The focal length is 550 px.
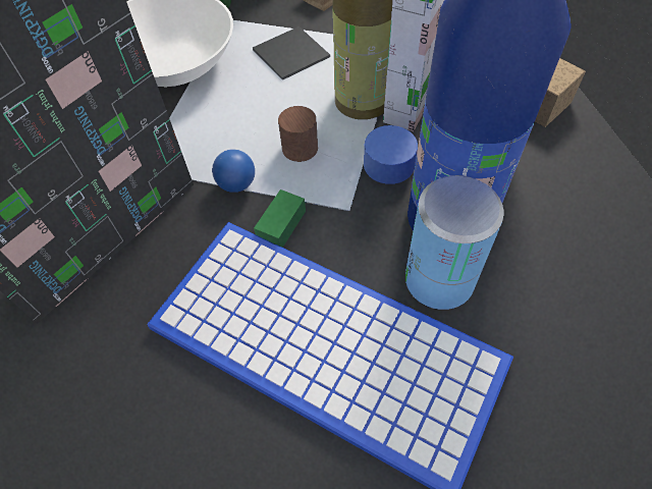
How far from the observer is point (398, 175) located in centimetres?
58.4

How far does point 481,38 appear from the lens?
0.352 meters

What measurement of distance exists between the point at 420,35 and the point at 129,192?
31.8cm

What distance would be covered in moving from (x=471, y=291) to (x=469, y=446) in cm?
13.5

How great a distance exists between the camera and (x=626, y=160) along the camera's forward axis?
0.605 metres

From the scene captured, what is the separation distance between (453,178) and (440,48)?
105mm

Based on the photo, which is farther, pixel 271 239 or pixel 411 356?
pixel 271 239

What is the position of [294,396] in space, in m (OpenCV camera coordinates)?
(-0.026, 0.127, 0.459)

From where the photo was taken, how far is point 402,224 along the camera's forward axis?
1.862 feet

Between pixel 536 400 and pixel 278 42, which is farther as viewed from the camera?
pixel 278 42

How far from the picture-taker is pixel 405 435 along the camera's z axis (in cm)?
43.7

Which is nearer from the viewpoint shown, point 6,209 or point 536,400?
point 6,209

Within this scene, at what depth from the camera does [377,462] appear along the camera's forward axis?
1.453ft

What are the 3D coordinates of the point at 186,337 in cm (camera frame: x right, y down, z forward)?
(-12.4, 8.3, 49.1)

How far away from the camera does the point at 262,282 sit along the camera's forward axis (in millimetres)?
517

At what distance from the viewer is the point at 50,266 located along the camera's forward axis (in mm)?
492

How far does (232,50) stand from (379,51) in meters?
0.242

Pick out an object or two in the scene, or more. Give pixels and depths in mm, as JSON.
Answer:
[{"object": "keyboard", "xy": [338, 355], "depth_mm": 475}, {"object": "block", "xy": [280, 218], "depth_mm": 549}, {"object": "cylinder", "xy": [299, 133], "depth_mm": 578}]
